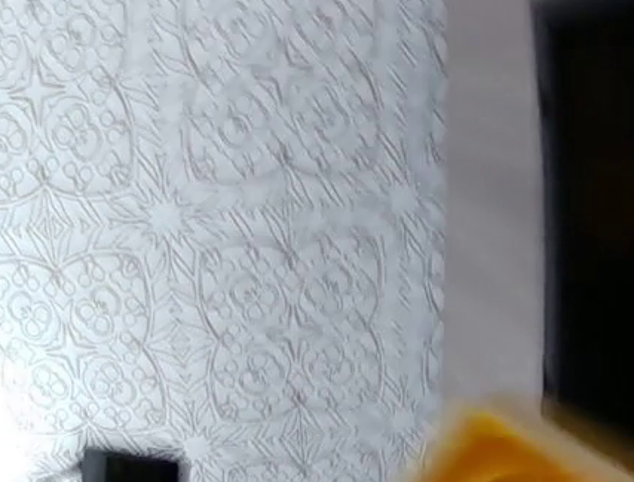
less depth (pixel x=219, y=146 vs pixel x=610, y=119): Pixel x=610, y=119
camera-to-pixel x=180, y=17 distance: 46.8 cm
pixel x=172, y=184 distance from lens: 50.6 cm
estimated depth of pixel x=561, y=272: 18.1 cm
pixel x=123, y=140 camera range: 48.8 cm
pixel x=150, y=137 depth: 49.2 cm
